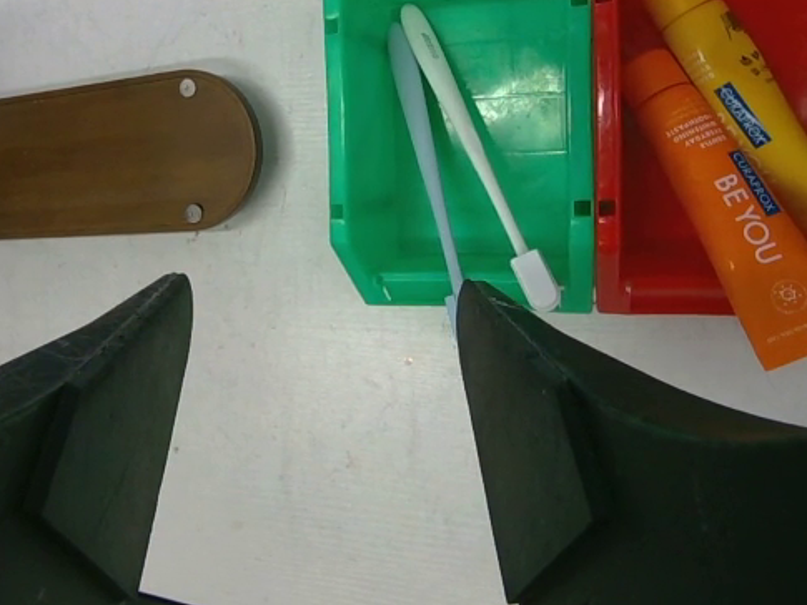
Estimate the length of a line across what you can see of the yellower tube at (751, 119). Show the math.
True size: about 2.7 cm
Opposite edges: (731, 134), (784, 98)
Size in pixels = sqrt((784 - 731)^2 + (134 - 98)^2) = 64 px
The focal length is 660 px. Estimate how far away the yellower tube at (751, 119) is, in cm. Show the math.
Distance from the camera = focal length * true size / size in pixels = 660 * 2.7 / 64 = 27.8 cm
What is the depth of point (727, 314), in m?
0.299
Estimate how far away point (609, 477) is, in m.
0.069
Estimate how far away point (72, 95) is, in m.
0.436
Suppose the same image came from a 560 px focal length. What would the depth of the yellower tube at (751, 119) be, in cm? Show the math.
Distance from the camera = focal length * true size / size in pixels = 560 * 2.7 / 64 = 23.6 cm
